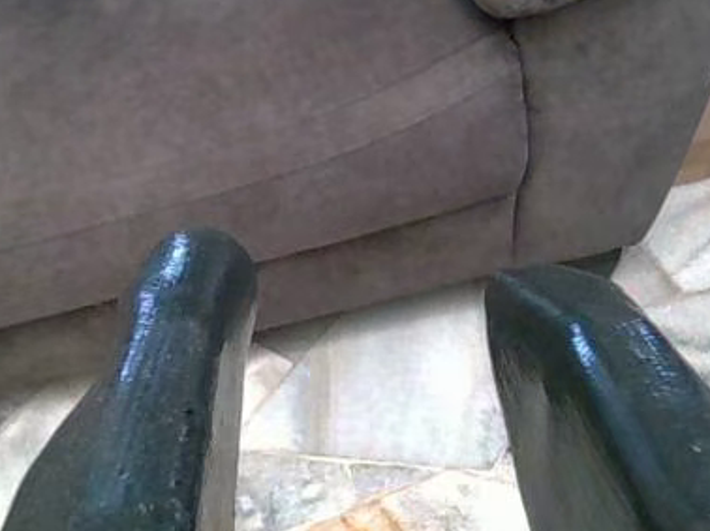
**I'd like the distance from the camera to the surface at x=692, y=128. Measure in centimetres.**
About 85 cm.

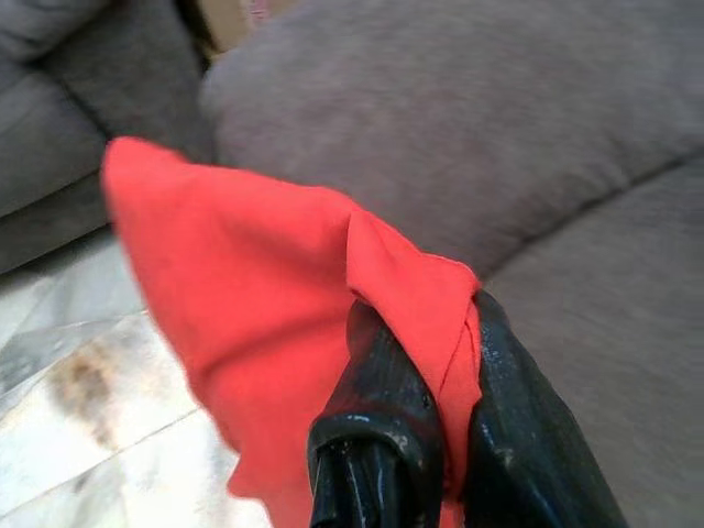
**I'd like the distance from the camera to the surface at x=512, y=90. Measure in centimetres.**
About 31 cm.

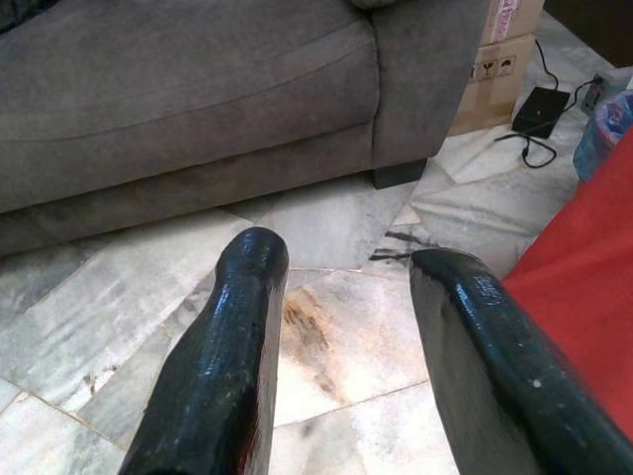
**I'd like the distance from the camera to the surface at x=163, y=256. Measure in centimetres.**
About 92 cm.

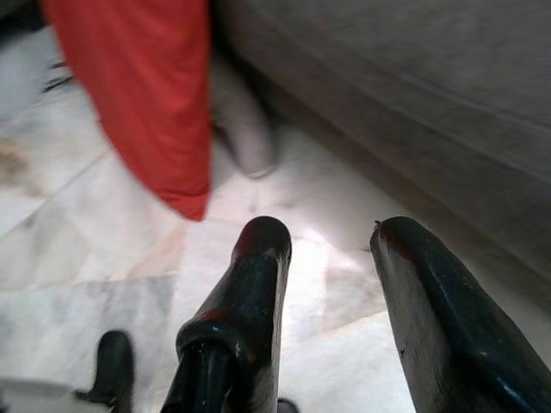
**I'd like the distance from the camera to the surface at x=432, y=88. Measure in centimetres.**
About 35 cm.

